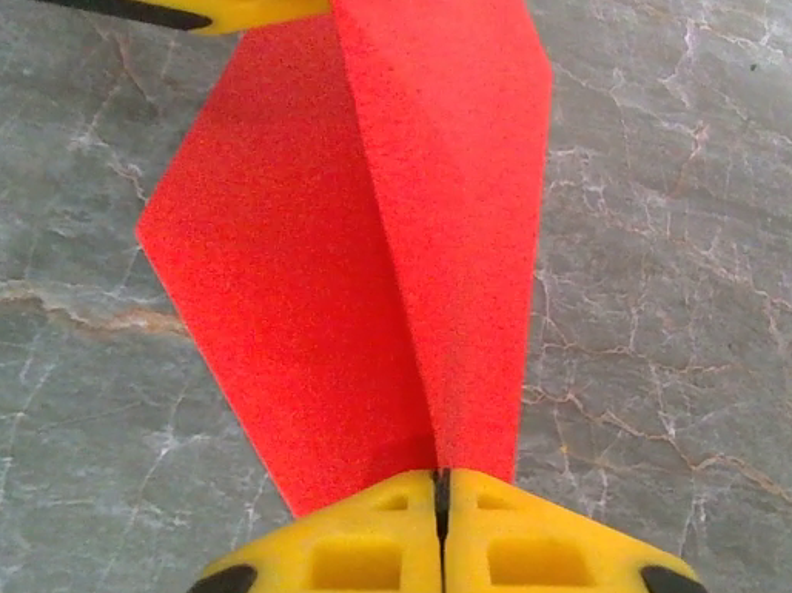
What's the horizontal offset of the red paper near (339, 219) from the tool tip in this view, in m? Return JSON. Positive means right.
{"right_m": -0.025}
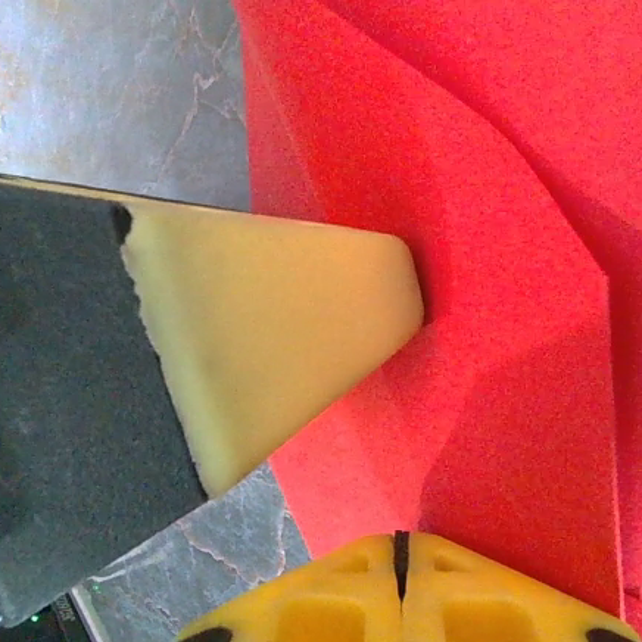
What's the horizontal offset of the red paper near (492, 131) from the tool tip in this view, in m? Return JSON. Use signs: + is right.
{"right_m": 0.010}
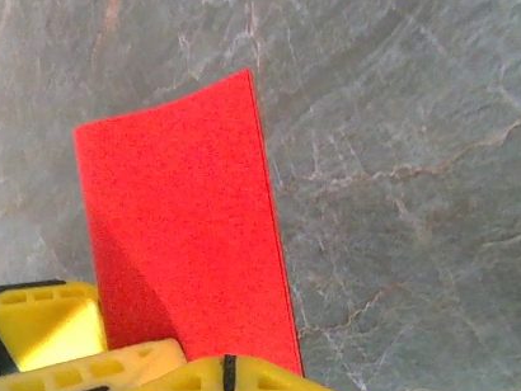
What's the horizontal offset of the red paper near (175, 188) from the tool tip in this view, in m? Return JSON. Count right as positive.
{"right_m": -0.021}
